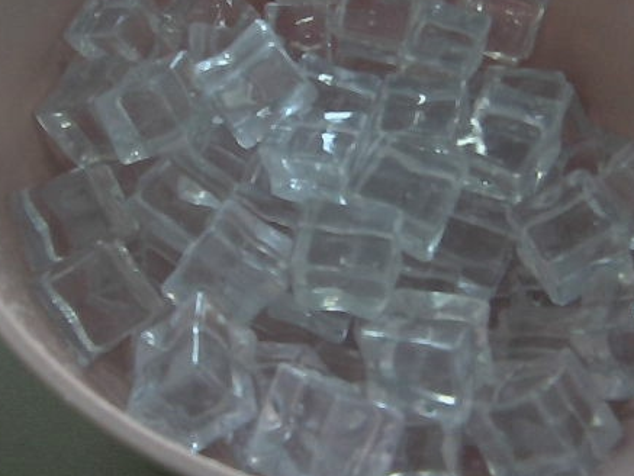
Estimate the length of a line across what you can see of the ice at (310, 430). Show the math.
Physical span ≈ 2.9 cm
Edge pixels: (260, 414), (392, 458)
Span in pixels = sqrt((392 - 260)^2 + (458 - 414)^2) = 139 px
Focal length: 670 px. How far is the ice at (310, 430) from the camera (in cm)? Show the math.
Depth = focal length * physical span / span in pixels = 670 * 2.9 / 139 = 14.0 cm
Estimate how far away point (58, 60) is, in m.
0.200
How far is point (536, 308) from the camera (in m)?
0.179
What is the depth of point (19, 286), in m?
0.150
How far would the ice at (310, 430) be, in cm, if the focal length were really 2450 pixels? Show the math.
Depth = focal length * physical span / span in pixels = 2450 * 2.9 / 139 = 51.1 cm
